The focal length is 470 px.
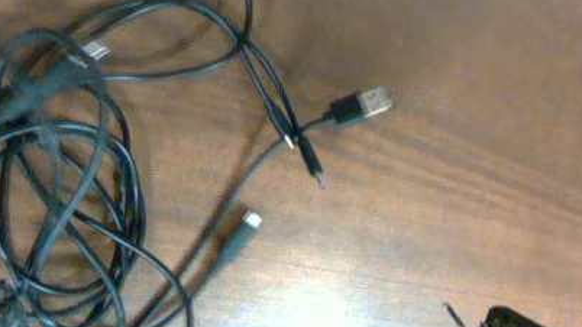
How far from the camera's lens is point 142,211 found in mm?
231

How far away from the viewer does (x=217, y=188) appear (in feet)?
0.829

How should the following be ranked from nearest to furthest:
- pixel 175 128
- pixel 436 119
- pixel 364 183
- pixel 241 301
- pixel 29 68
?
pixel 29 68
pixel 175 128
pixel 241 301
pixel 364 183
pixel 436 119

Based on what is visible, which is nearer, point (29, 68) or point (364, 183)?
point (29, 68)

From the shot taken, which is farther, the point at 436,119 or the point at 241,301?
the point at 436,119

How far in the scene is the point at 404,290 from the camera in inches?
12.75

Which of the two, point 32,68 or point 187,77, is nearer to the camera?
point 32,68

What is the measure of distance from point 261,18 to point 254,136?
2.56 inches

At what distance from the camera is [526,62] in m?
0.363

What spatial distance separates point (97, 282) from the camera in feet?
0.740

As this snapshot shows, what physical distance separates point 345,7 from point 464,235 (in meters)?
0.184

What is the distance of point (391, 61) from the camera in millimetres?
301

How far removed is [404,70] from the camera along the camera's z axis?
0.307 metres

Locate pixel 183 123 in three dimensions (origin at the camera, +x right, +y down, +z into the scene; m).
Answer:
(-0.056, -0.021, 0.240)

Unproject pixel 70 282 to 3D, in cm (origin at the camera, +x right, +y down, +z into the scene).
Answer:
(-10.6, 5.8, 22.0)

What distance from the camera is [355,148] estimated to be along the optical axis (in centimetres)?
29.3

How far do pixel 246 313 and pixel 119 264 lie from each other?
0.260 ft

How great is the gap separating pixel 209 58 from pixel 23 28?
0.087 meters

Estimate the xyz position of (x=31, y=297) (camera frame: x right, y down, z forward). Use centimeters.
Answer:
(-12.1, 6.2, 21.1)

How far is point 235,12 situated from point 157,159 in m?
0.088

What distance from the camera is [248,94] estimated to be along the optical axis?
0.256 metres

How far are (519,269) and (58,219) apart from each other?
33.8 cm

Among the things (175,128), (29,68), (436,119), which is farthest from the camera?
(436,119)
